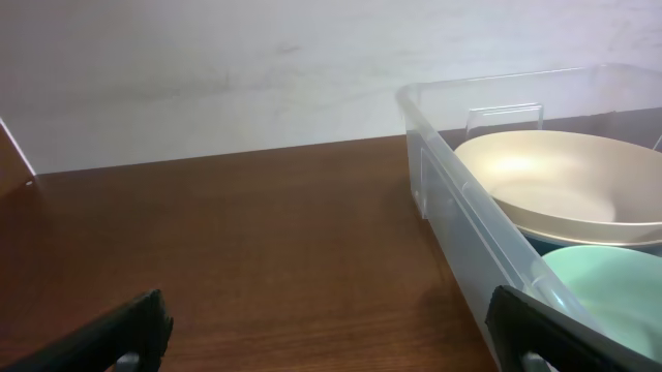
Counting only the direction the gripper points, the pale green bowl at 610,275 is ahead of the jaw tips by 0.11 m.
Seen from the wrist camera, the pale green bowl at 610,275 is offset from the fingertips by 0.19 m to the right.
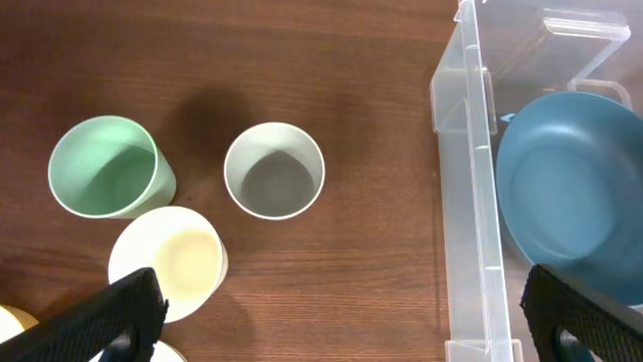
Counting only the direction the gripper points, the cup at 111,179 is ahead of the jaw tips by 0.23 m.
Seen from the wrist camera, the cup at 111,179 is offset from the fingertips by 0.22 m to the left.
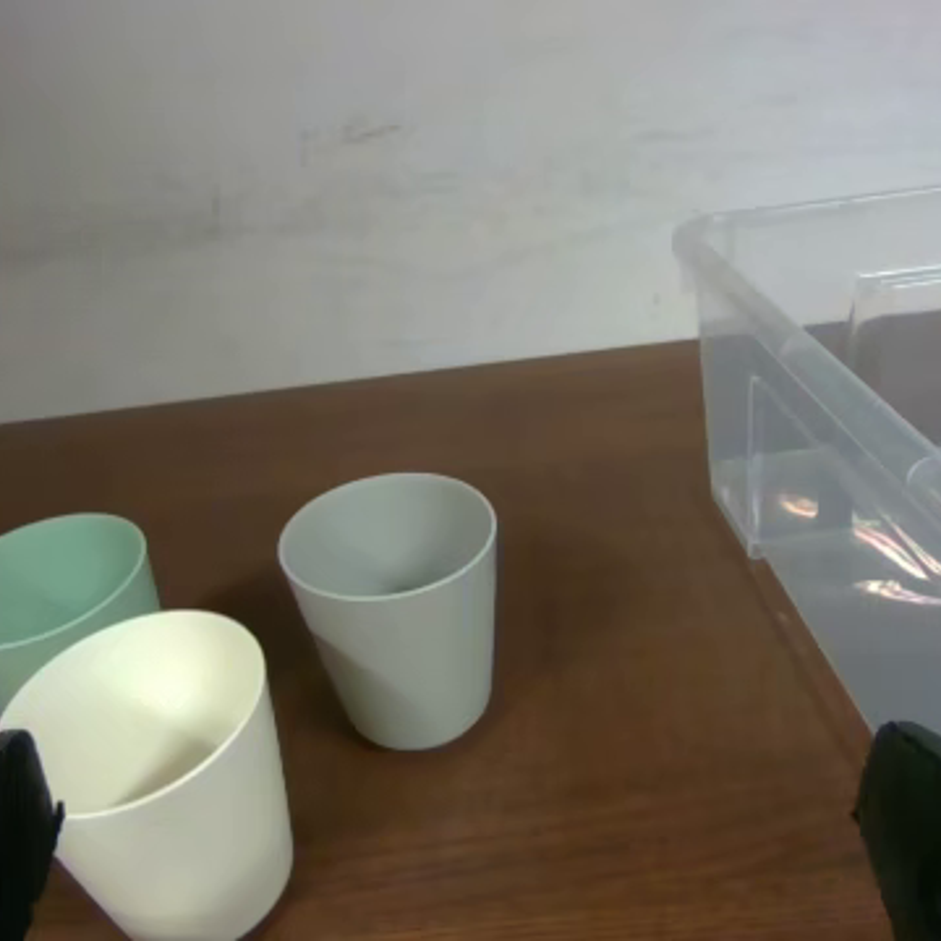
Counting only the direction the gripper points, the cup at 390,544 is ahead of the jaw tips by 0.22 m.
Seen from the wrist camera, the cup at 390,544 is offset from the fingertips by 0.03 m to the left.
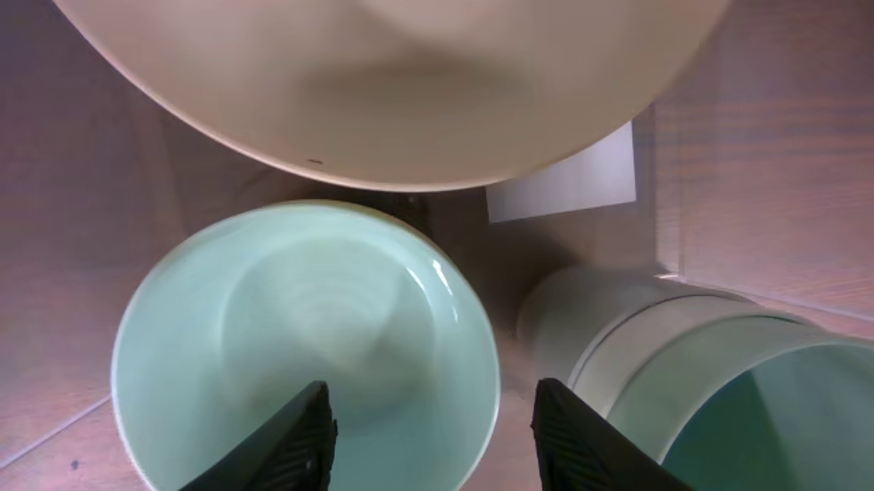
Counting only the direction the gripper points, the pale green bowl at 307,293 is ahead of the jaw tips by 0.10 m.
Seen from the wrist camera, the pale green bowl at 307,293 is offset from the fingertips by 0.06 m to the left.
